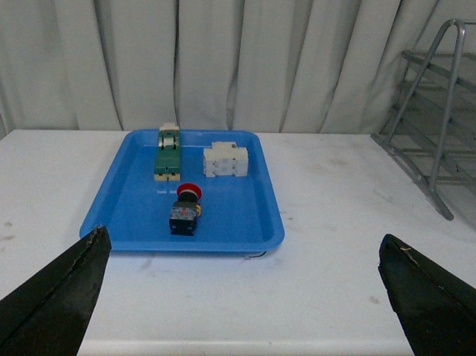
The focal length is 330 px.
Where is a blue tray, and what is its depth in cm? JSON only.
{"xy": [239, 222], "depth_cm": 50.3}
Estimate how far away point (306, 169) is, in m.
0.634
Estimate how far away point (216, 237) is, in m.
0.475
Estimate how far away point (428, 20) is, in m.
0.606
